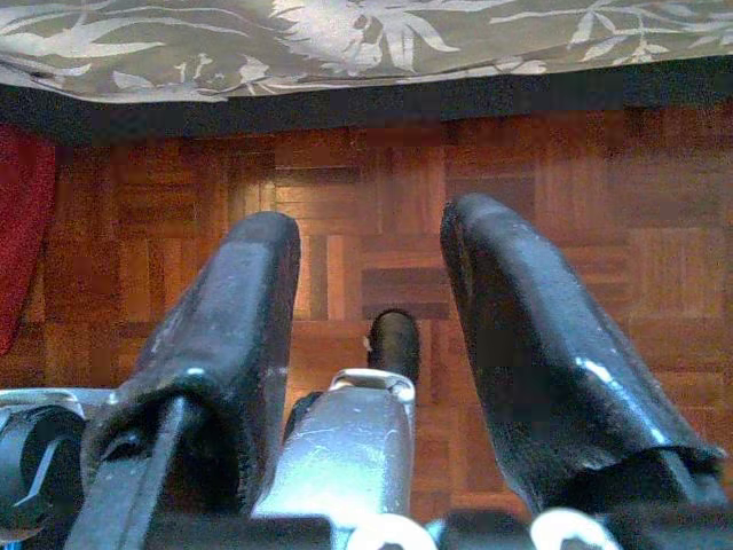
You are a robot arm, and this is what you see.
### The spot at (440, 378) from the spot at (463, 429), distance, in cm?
roughly 8.2 cm

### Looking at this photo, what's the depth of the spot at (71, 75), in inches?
Around 17.7 in.

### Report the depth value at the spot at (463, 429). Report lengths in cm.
I'd estimate 67.8 cm.

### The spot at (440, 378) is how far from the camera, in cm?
Close to 68.4 cm.

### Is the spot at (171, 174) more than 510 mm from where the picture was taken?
yes

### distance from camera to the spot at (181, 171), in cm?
Close to 71.8 cm.

